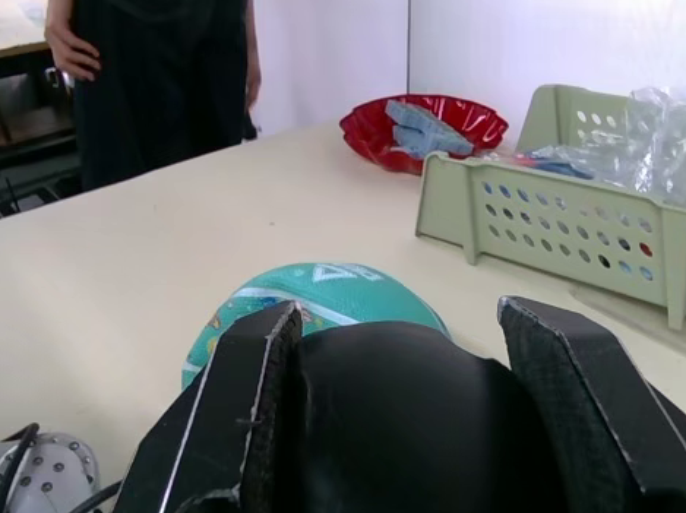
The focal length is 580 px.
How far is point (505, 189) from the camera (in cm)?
55.1
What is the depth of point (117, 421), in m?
0.46
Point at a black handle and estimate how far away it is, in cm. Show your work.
Location: (397, 469)
Endpoints: (278, 479), (559, 479)
Apparent span = 559 - 278 = 281 px
Physical span: about 3.5 cm
Distance from the camera = focal length * physical span / apparent span = 580 * 3.5 / 281 = 7.2 cm
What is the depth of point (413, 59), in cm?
107.7
